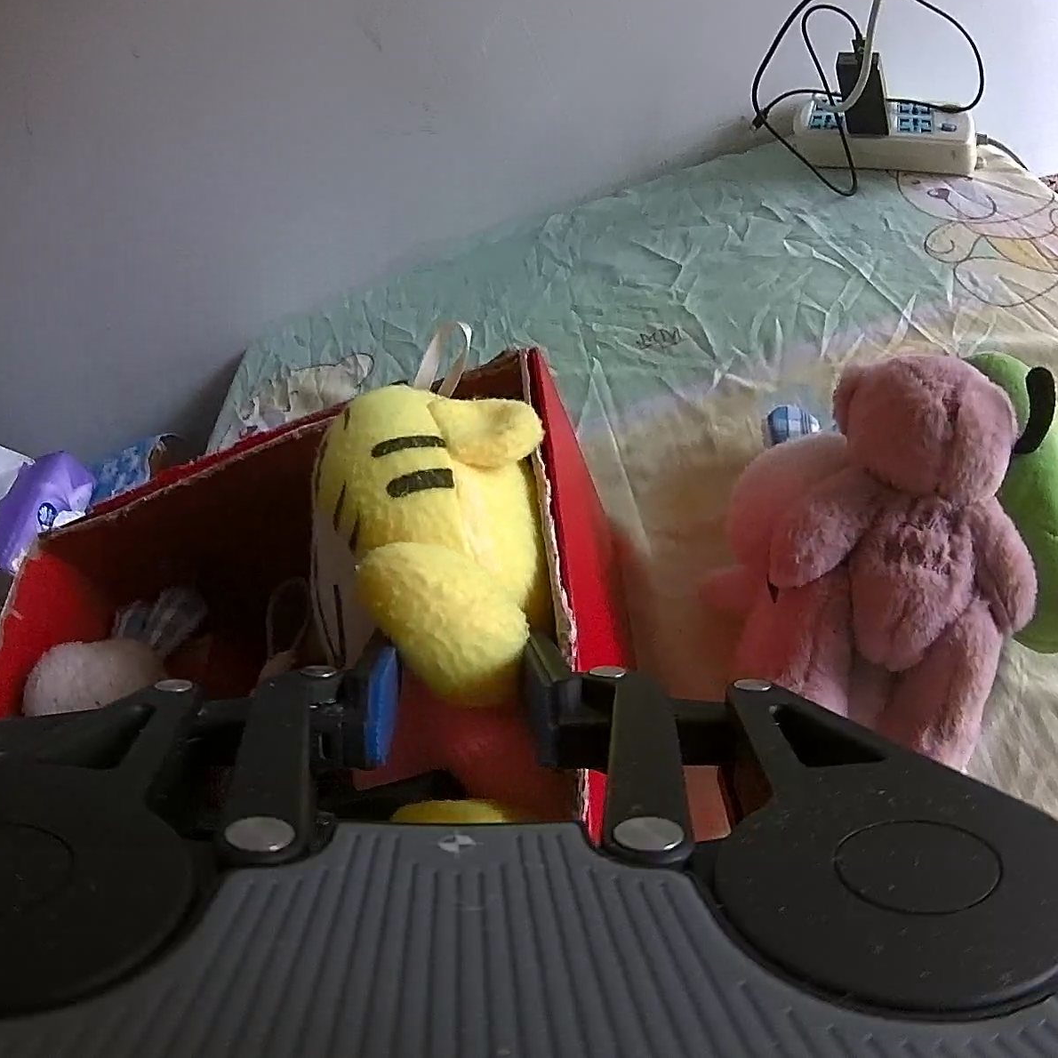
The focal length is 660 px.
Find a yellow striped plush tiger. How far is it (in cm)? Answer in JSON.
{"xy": [428, 546], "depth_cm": 13.4}
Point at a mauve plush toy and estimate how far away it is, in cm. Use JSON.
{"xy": [897, 558], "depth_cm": 17.3}
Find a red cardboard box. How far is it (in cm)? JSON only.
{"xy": [226, 525], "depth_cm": 30.5}
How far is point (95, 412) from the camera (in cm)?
73.4
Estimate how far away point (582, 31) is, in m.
0.468
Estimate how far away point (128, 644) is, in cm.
28.1
